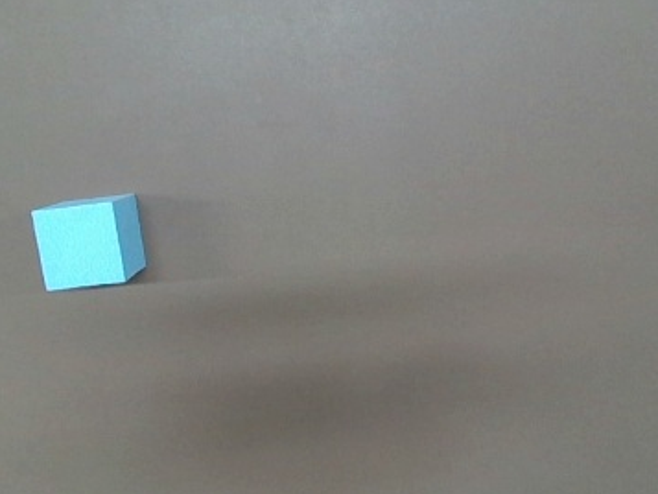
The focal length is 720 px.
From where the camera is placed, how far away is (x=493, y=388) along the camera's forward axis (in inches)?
23.34

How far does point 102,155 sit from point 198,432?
24.2 cm

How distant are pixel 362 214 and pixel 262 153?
0.299 feet

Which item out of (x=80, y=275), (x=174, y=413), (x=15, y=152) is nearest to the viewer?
(x=80, y=275)

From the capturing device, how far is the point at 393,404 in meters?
0.596

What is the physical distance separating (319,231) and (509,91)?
181mm

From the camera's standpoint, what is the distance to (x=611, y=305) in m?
0.579

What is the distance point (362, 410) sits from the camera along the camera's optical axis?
59.7 centimetres

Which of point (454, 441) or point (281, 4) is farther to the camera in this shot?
point (454, 441)

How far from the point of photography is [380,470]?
0.608 meters

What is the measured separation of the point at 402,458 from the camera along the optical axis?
605 millimetres

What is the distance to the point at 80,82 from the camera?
54.8cm

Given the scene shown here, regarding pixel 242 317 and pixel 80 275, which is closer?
pixel 80 275

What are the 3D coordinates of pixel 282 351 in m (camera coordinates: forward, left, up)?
(0.589, 0.038, -0.086)

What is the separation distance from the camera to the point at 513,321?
0.582 meters

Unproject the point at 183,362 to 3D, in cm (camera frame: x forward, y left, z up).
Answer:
(59.1, 12.1, -9.6)

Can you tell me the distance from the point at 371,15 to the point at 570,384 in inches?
13.30

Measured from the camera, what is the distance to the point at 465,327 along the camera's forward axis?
0.583m

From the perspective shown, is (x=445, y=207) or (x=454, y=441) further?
(x=454, y=441)

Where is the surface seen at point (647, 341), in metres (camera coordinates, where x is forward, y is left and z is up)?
(0.585, -0.262, -0.078)

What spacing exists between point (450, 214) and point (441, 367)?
0.419 feet

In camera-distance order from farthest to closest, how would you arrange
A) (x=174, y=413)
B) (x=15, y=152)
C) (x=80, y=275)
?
(x=174, y=413) → (x=15, y=152) → (x=80, y=275)

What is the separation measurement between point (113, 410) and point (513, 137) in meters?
0.397
